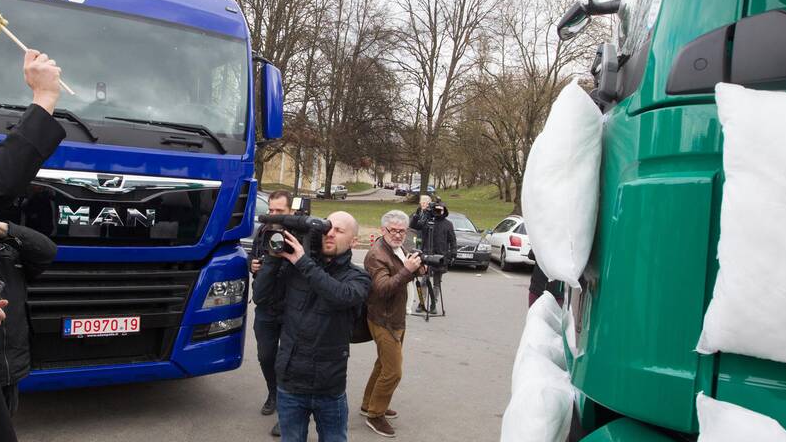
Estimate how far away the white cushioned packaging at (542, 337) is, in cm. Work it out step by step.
Opposite edges: (546, 291), (550, 373)
Physical size ≈ 27.7 cm
Size in the image = √((550 - 546)² + (373 - 291)²) = 82 px
Focal length ≈ 650 px
Depth = focal length · physical size / size in the image = 650 · 27.7 / 82 = 219.6 cm
